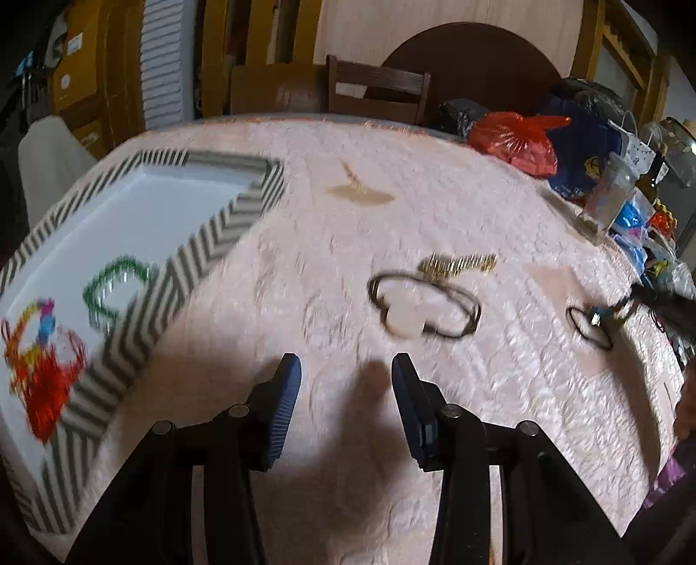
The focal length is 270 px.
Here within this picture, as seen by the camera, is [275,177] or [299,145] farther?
[299,145]

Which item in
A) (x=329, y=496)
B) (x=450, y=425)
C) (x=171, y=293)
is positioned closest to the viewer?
(x=450, y=425)

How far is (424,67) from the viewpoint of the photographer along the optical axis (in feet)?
2.576

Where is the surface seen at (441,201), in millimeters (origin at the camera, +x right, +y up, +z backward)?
(108, 106, -286)

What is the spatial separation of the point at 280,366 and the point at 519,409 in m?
0.142

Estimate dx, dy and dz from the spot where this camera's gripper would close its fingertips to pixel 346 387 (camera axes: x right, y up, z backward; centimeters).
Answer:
(-0.1, -1.4, 0.0)

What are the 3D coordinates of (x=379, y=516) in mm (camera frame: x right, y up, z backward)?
(14, -101, -88)

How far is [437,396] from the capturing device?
84mm

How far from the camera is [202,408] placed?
0.109m

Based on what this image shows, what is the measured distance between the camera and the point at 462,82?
31.99 inches

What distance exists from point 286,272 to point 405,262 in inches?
3.50

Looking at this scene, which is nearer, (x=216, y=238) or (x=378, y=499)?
(x=378, y=499)

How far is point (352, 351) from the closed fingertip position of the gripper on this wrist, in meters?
0.014

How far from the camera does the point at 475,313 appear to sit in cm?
17.6

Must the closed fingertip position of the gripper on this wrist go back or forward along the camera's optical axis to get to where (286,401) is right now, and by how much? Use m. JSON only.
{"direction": "back", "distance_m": 0.038}

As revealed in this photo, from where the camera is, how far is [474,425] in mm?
66

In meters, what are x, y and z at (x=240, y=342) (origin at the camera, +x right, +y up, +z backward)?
(-0.060, -0.028, -0.138)

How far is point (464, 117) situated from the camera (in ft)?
2.166

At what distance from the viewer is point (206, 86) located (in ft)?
2.232

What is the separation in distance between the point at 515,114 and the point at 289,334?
0.665 meters

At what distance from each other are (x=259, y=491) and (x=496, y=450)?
0.321 feet

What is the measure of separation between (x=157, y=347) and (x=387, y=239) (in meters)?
0.187

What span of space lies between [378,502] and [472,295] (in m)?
0.156

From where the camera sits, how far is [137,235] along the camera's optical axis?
0.179 meters

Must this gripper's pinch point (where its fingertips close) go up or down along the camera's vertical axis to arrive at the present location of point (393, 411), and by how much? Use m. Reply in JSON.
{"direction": "down", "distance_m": 0.026}

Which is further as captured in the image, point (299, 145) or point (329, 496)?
point (299, 145)

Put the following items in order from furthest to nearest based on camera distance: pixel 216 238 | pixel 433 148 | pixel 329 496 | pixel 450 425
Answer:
pixel 433 148
pixel 216 238
pixel 329 496
pixel 450 425
